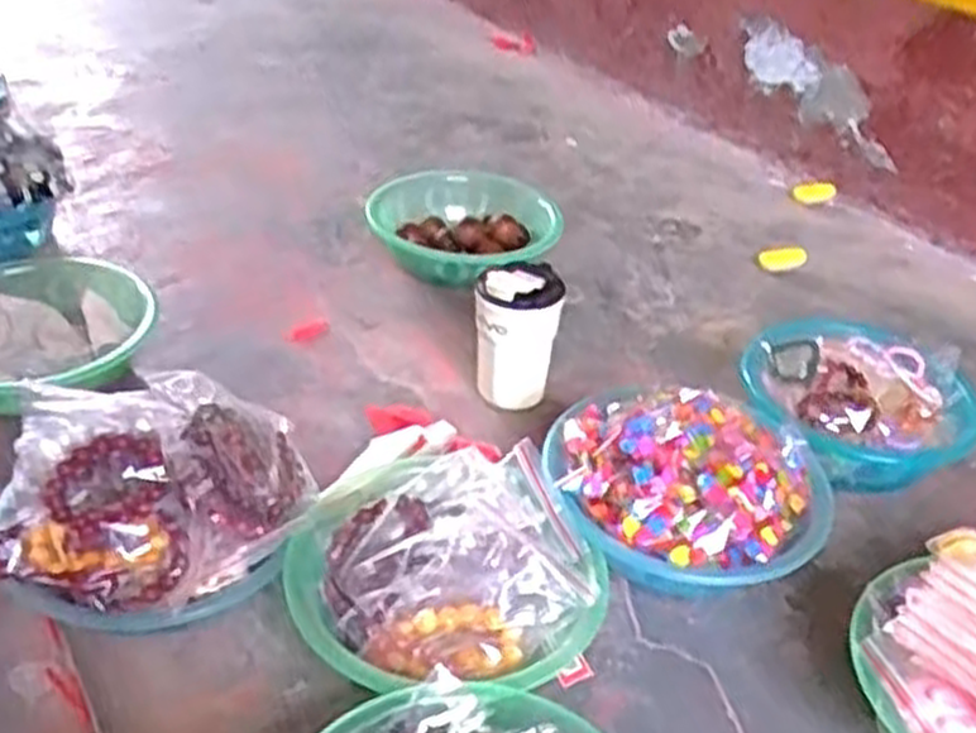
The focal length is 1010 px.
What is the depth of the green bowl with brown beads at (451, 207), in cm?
126.2
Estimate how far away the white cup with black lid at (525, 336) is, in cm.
103.6
